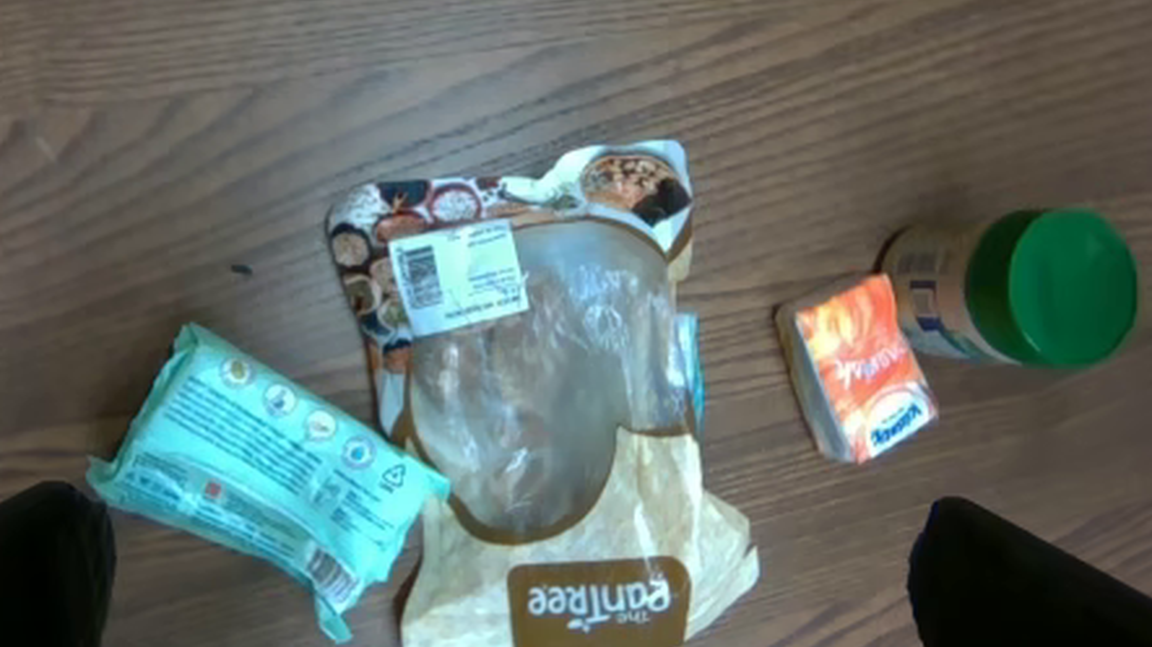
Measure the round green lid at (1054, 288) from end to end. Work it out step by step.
Physical size ≈ 7.2 cm
Endpoints: (968, 288), (1137, 288)
Apparent size = 1137 − 968 = 169 px
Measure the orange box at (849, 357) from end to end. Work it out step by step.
Physical size ≈ 7.7 cm
Endpoints: (825, 289), (884, 450)
Apparent size = √((884 − 825)² + (450 − 289)²) = 171 px
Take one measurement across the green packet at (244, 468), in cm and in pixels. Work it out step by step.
Physical size ≈ 11.6 cm
Endpoints: (143, 407), (394, 560)
Apparent size = √((394 − 143)² + (560 − 407)²) = 294 px
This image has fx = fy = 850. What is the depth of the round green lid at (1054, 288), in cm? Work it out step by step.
Depth = focal length × physical size / apparent size = 850 × 7.2 / 169 = 36.2 cm
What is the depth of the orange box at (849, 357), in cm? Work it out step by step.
Depth = focal length × physical size / apparent size = 850 × 7.7 / 171 = 38.3 cm
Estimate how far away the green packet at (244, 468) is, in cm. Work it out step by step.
Depth = focal length × physical size / apparent size = 850 × 11.6 / 294 = 33.5 cm
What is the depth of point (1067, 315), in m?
0.342
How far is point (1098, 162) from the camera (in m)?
0.455
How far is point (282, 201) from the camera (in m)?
0.356
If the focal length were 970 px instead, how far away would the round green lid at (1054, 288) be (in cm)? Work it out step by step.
Depth = focal length × physical size / apparent size = 970 × 7.2 / 169 = 41.3 cm
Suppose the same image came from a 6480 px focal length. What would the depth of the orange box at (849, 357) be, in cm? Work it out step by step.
Depth = focal length × physical size / apparent size = 6480 × 7.7 / 171 = 291.8 cm
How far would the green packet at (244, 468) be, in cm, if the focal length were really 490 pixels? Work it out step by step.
Depth = focal length × physical size / apparent size = 490 × 11.6 / 294 = 19.3 cm
